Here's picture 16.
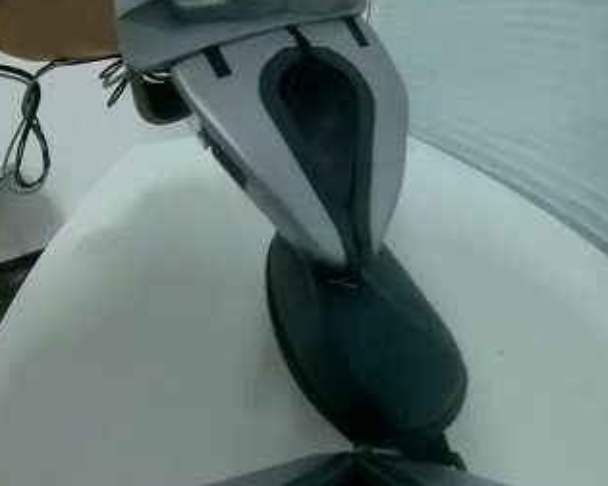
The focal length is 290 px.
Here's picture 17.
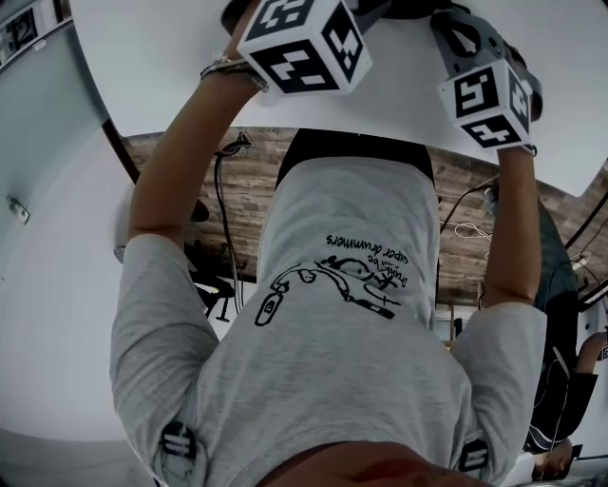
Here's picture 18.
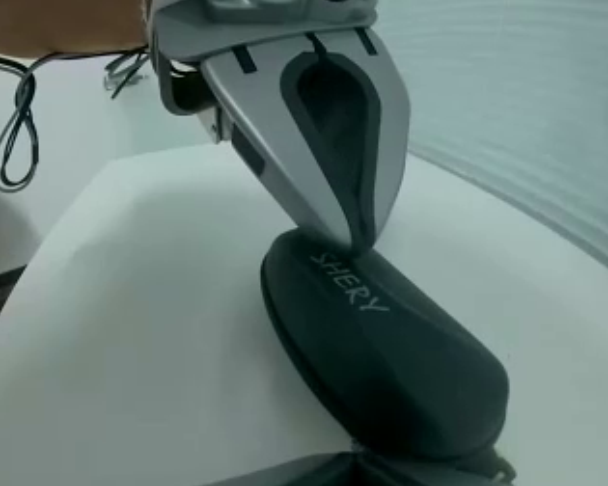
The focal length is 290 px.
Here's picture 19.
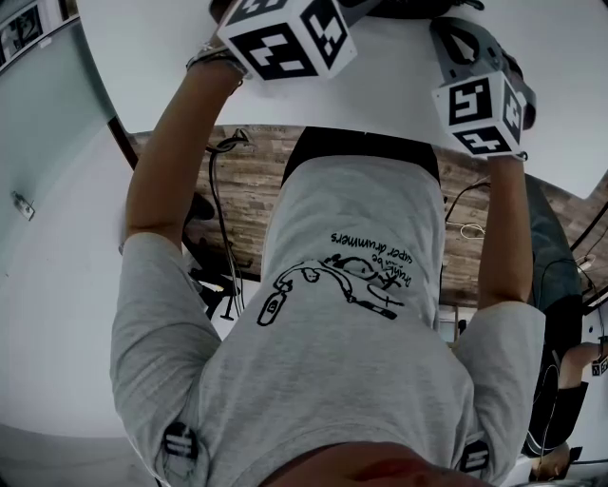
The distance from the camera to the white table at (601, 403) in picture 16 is 97 millimetres.
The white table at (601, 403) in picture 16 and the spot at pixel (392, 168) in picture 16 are 177 millimetres apart.
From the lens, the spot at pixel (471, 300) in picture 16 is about 178 millimetres away.
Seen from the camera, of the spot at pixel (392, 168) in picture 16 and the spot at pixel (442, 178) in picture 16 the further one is the spot at pixel (442, 178) in picture 16.
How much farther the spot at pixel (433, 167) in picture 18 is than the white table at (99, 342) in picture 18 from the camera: 337 millimetres.
